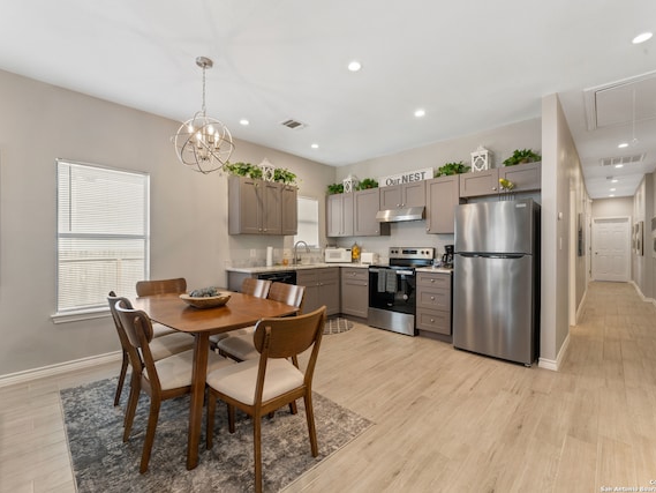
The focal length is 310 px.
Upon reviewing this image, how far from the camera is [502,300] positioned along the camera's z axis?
3.22m

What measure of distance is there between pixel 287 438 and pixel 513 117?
419 cm

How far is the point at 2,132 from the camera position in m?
2.78

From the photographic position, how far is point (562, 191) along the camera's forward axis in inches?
132

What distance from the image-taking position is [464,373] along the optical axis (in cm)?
298

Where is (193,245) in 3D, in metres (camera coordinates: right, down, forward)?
(-1.77, -0.02, 4.01)

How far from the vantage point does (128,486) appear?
1594mm

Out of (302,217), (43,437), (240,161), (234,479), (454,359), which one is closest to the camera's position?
(234,479)

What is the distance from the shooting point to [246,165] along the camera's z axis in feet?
14.4

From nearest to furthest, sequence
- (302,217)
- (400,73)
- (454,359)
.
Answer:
(400,73), (454,359), (302,217)

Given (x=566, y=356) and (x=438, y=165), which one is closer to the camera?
(x=566, y=356)

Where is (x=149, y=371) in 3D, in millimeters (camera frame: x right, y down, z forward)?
(-980, 681, 1679)

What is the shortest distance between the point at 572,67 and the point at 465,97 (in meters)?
0.90

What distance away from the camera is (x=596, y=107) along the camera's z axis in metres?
3.35

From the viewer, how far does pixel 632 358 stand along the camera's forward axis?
10.8 feet

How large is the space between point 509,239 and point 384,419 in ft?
7.19

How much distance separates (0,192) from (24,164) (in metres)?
0.32

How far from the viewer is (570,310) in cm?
444

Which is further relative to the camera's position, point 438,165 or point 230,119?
point 438,165

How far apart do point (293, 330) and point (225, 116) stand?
315cm

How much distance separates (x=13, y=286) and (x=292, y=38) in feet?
10.9

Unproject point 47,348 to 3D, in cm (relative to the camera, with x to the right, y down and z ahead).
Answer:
(-273, 99, 299)

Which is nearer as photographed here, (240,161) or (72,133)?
(72,133)
